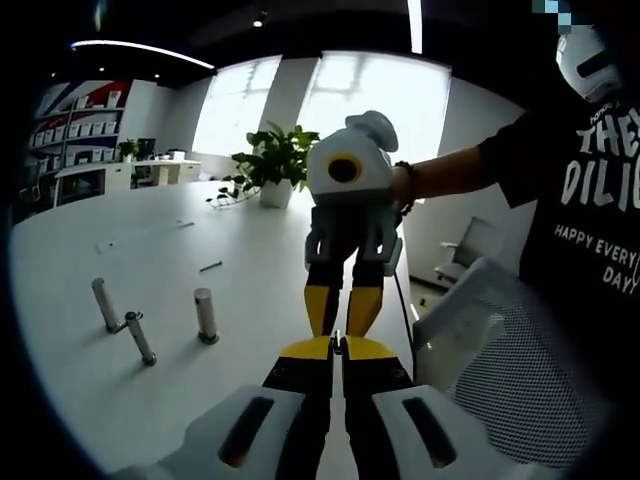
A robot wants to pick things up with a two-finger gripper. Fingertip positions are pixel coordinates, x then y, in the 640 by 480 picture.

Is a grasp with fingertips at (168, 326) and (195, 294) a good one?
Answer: No

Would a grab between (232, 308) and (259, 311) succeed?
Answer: No

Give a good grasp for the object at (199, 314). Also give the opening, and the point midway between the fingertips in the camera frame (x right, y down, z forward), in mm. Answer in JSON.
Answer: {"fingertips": [[189, 311], [222, 318]], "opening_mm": 40, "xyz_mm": [-137, 78, 190]}

